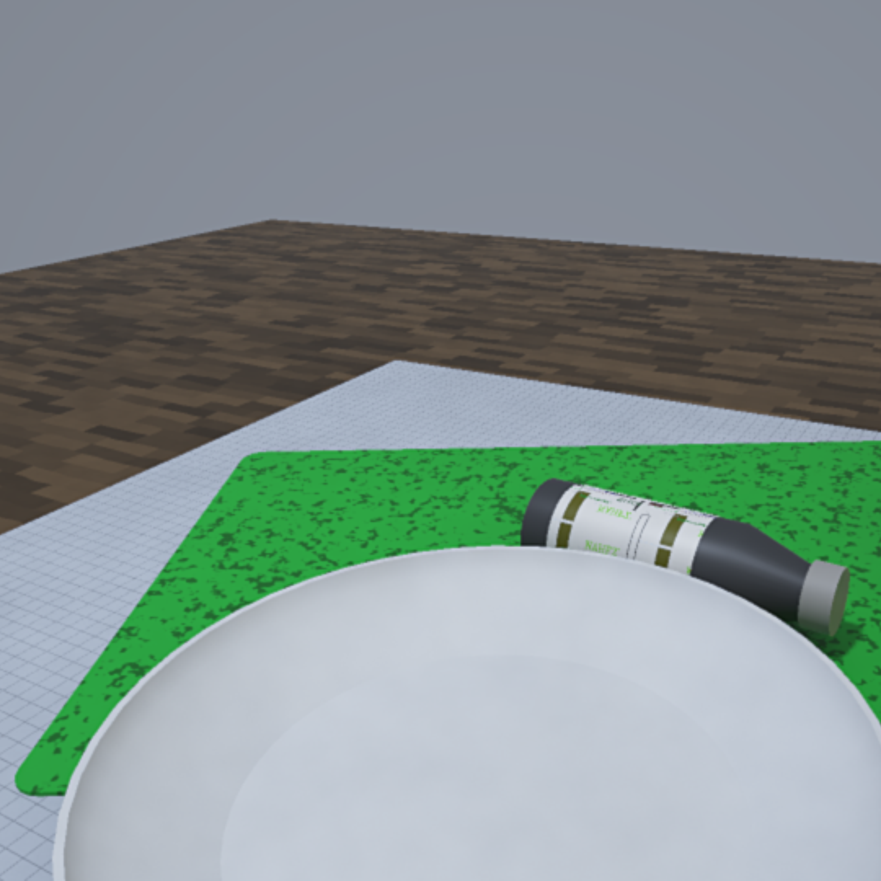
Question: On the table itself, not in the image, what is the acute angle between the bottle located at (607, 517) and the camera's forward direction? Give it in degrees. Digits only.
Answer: 52

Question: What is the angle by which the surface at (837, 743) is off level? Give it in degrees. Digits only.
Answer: 42

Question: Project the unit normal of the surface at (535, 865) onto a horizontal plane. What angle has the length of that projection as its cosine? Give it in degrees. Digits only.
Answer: 90

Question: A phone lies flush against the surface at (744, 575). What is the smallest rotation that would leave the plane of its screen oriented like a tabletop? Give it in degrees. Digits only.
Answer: 60

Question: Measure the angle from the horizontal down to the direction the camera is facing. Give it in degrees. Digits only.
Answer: 21

